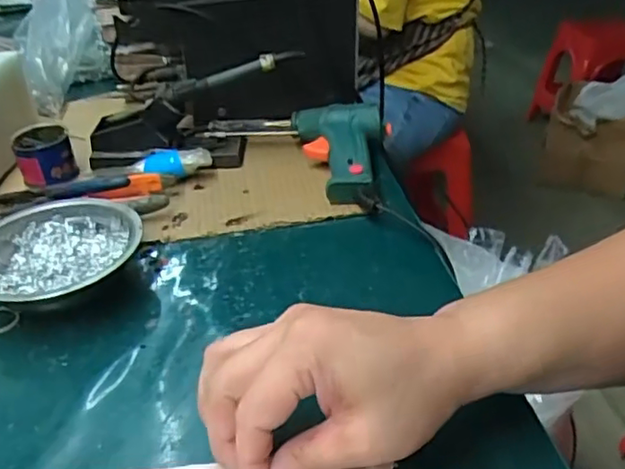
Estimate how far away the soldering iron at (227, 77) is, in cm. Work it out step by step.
Edge pixels: (155, 98), (301, 52)
Physical span across the line of sight ~ 14.7 cm
Apparent span = sqrt((301 - 155)**2 + (98 - 52)**2) = 153 px
Focal length ~ 610 px
Distance from the camera = focal length * physical span / apparent span = 610 * 14.7 / 153 = 58.6 cm
